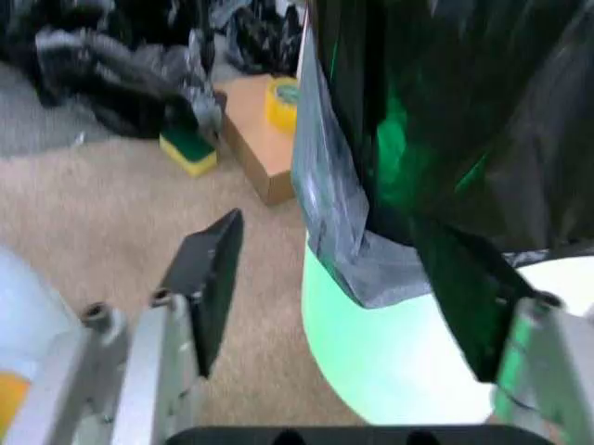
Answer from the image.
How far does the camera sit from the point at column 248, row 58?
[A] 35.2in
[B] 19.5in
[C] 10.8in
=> [A] 35.2in
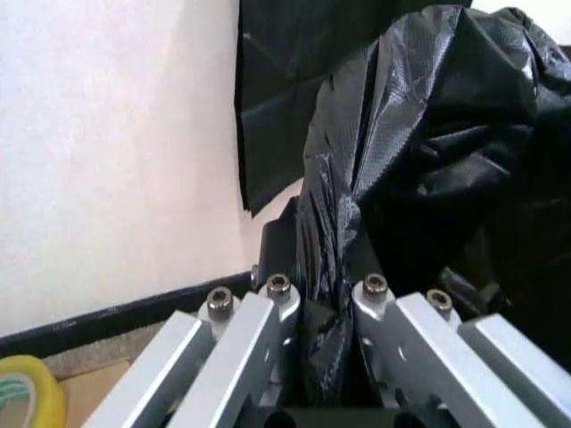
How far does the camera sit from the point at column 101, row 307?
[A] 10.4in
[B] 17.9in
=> [B] 17.9in
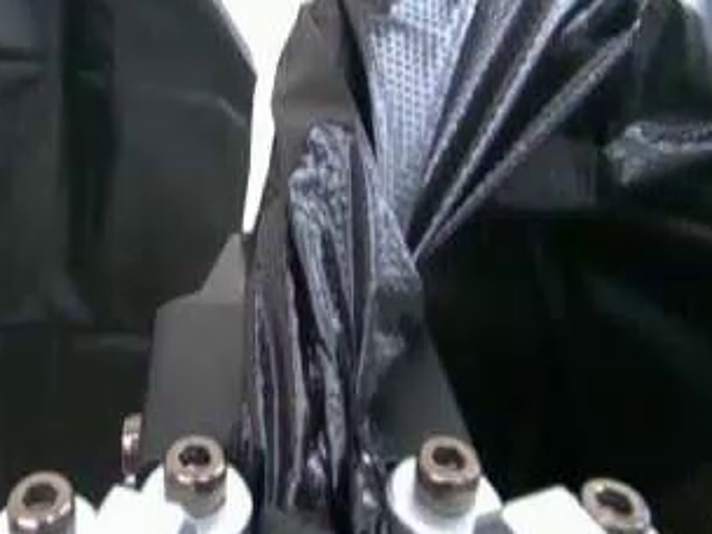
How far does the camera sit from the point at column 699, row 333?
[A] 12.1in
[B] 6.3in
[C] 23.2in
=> [B] 6.3in
